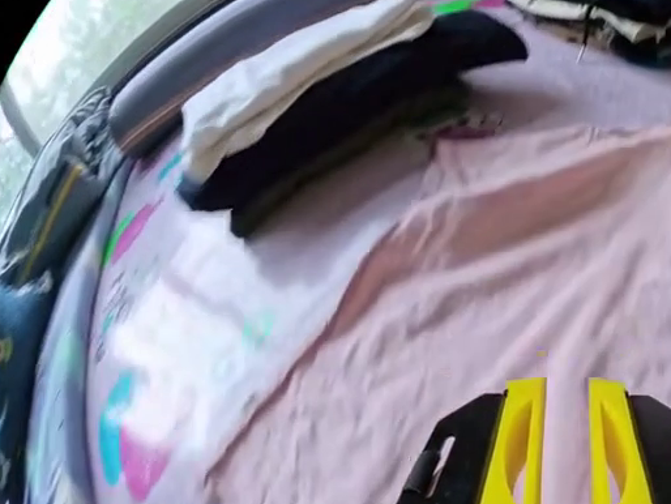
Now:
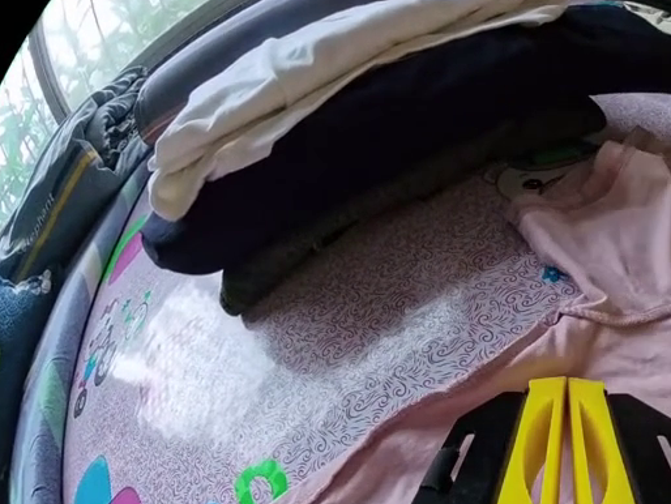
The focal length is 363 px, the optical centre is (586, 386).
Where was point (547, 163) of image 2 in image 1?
[433, 121]
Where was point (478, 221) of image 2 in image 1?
[389, 162]
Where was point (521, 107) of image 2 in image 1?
[412, 88]
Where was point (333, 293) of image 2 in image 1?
[303, 216]
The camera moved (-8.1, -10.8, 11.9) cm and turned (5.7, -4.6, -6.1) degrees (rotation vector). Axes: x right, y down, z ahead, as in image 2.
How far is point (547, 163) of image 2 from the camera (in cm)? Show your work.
In image 1: (433, 121)
Lens distortion: too large to triangulate
Depth by eye: about 23.7 cm
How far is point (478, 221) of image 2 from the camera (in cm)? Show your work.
In image 1: (389, 162)
Lens distortion: too large to triangulate
Depth by eye: about 21.1 cm
